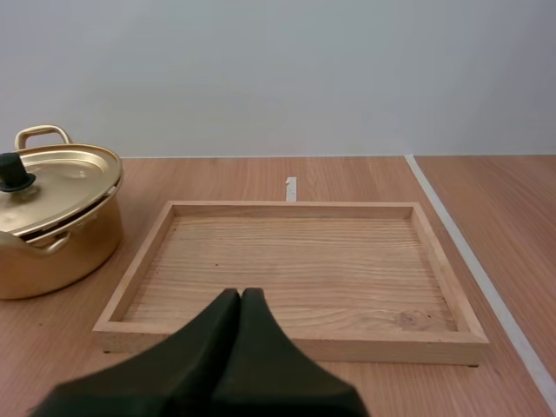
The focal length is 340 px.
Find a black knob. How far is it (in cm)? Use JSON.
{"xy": [14, 177], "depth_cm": 27.7}
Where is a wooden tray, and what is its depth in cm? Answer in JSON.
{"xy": [356, 277], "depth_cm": 27.9}
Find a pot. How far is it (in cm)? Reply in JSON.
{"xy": [61, 221], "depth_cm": 24.8}
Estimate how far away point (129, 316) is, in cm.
25.4
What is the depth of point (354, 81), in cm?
41.8
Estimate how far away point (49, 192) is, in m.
0.282
